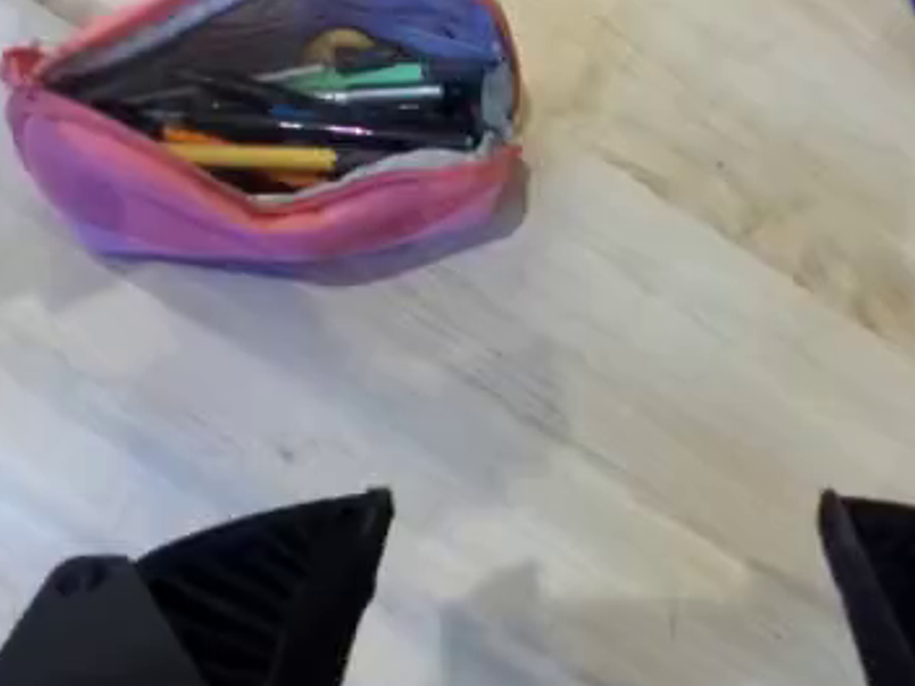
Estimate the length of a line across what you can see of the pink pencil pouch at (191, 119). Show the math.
True size ≈ 21.1 cm
Edges: (9, 119), (513, 119)
Size in the image = 513 − 9 = 504 px
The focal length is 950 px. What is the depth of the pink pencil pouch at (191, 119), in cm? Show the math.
Depth = focal length × true size ÷ size in the image = 950 × 21.1 ÷ 504 = 39.8 cm
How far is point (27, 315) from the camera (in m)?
0.455
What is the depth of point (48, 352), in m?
0.454
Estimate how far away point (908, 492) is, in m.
0.479
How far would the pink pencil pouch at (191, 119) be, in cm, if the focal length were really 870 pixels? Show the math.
Depth = focal length × true size ÷ size in the image = 870 × 21.1 ÷ 504 = 36.4 cm
